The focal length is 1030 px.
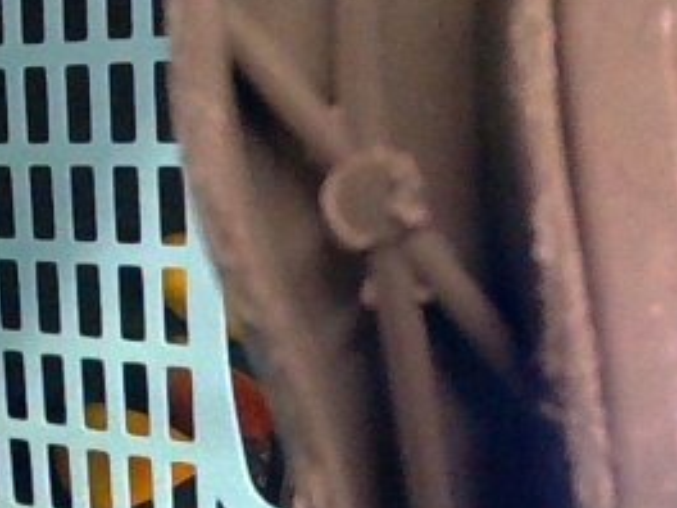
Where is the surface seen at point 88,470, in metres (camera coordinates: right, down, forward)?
(-0.074, 0.064, 0.302)

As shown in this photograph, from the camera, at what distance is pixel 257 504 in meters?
0.274

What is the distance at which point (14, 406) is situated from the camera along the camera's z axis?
1.031ft

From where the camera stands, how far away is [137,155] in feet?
0.904

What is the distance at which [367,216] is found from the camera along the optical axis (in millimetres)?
74

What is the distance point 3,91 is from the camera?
295 millimetres

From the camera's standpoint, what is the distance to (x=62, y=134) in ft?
0.943

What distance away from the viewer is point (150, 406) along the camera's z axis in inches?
11.29

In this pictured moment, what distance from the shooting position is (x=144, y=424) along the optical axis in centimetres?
29.1

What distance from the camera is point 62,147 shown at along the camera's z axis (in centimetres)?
28.8

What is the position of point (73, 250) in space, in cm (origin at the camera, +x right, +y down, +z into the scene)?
(-7.5, -0.1, 29.2)
